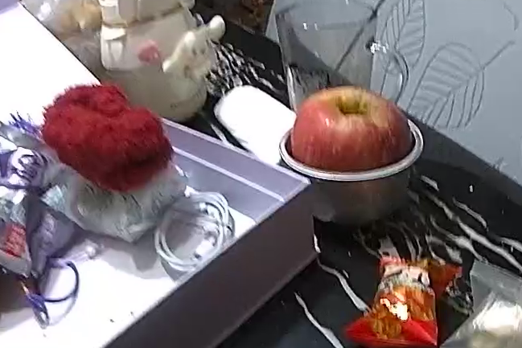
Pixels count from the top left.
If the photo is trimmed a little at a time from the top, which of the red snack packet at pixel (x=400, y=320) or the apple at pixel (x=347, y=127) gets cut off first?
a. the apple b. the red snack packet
a

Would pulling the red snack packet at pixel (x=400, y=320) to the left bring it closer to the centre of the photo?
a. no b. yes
b

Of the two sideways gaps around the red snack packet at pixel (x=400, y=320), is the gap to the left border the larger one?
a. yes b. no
a

